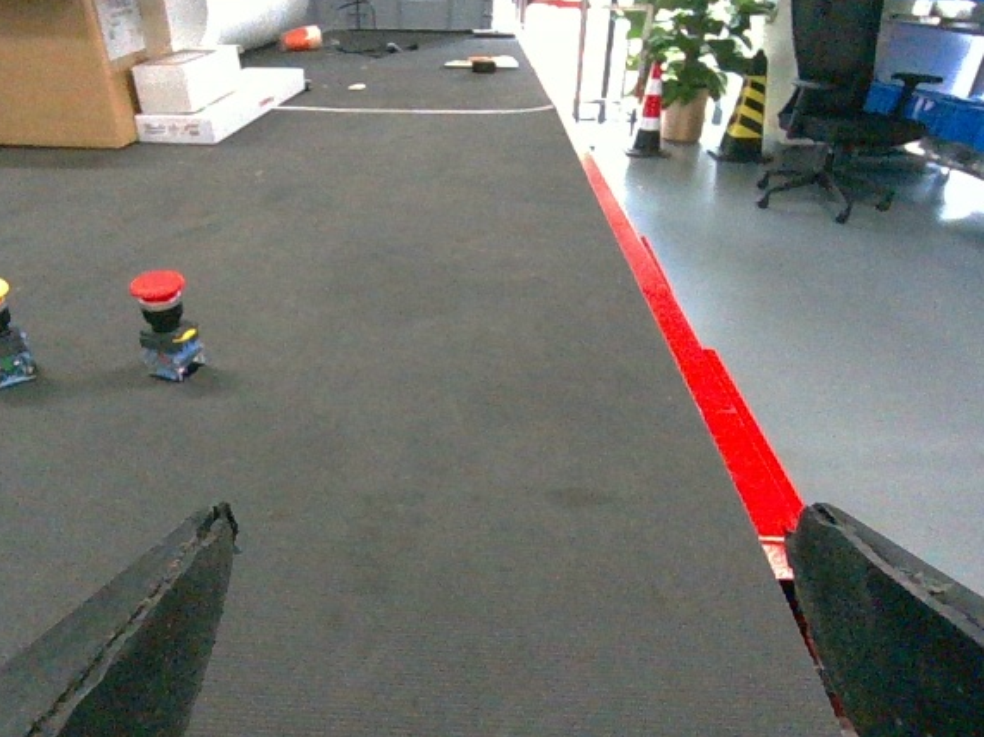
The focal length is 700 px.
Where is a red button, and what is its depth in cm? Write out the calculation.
Pixel: (159, 284)
Edges: (130, 286), (183, 286)
Apparent span = 183 − 130 = 53 px
Actual span ≈ 3.8 cm
Distance = focal length × actual span ÷ apparent span = 700 × 3.8 ÷ 53 = 50.2 cm
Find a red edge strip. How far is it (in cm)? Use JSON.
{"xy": [764, 486], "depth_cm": 44.4}
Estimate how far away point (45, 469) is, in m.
0.444
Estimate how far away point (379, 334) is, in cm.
60.8
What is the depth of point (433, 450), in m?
0.468
